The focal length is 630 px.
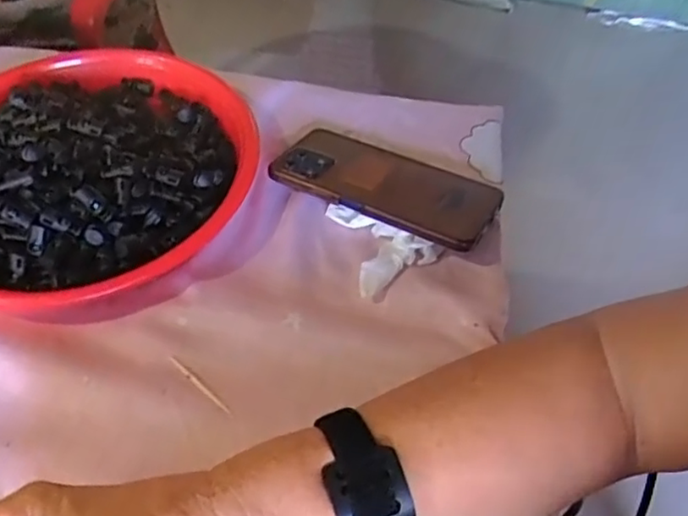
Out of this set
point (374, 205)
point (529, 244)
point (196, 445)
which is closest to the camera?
point (196, 445)

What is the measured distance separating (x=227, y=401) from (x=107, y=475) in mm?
75

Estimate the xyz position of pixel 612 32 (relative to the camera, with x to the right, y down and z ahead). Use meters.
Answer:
(0.672, -0.565, 1.573)

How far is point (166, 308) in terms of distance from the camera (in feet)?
1.332

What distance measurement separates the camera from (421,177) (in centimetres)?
46.8

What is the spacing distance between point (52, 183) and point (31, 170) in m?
0.017

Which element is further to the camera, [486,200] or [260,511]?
[486,200]

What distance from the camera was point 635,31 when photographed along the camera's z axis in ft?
5.114

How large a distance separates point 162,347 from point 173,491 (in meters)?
0.135

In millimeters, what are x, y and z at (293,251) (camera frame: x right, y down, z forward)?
(-36, -4, 443)

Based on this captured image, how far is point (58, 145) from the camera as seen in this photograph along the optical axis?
1.437 ft

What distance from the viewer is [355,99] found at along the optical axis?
1.835 feet

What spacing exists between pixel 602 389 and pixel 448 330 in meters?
0.108

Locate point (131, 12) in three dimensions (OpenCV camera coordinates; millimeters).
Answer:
(-278, -322, 823)

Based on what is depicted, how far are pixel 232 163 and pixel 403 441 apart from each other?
0.266m

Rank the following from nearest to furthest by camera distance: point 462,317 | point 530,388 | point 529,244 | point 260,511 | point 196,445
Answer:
point 260,511 → point 530,388 → point 196,445 → point 462,317 → point 529,244

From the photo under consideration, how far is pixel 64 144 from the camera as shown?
442mm

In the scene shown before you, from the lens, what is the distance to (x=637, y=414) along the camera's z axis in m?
0.311

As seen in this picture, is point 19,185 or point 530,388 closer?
point 530,388

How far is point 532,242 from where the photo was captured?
6.176 feet

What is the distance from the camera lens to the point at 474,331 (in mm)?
395

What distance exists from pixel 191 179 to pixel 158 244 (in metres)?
0.056

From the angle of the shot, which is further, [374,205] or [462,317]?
[374,205]
